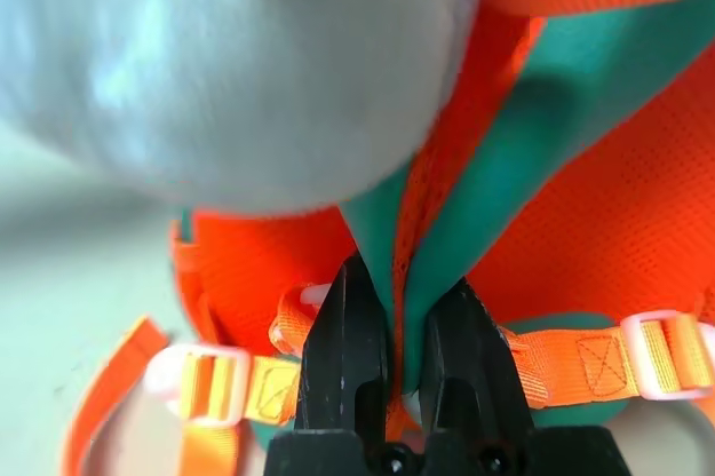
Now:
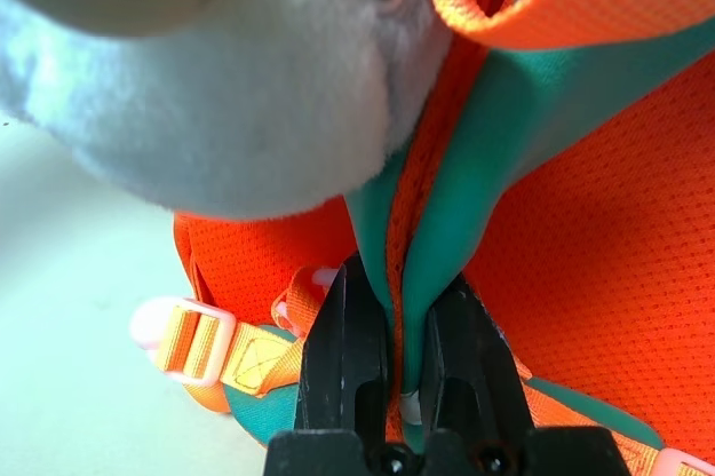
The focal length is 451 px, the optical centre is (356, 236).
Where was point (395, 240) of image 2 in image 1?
moved
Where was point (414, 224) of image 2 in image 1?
moved
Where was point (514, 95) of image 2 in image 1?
moved
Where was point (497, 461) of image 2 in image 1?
on the gripper
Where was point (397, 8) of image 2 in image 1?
out of view
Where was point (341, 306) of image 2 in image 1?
on the gripper
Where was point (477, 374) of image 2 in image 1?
on the gripper
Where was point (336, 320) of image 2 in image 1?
on the gripper
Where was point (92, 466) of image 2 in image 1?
out of view
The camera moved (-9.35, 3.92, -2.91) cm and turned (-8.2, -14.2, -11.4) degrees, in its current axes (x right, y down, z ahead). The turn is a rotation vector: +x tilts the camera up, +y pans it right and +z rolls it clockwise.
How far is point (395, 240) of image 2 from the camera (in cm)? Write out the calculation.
Match in image 1: it moved, so can't triangulate
Depth ≈ 8.5 cm
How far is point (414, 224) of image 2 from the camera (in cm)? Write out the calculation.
Match in image 1: it moved, so can't triangulate
Depth ≈ 8.5 cm
